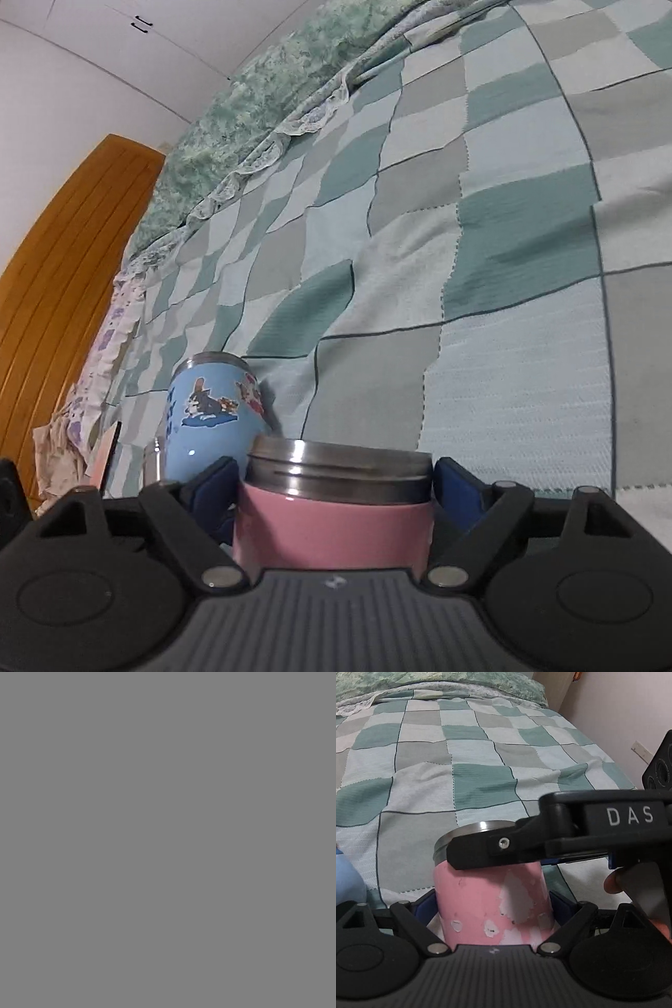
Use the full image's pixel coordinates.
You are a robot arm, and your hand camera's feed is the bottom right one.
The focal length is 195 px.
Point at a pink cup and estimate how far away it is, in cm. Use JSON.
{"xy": [487, 899], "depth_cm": 9.9}
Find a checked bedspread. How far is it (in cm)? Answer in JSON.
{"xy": [470, 775], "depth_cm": 28.5}
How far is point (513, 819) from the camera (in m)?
0.26
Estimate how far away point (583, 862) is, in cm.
24.0
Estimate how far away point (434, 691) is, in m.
0.47
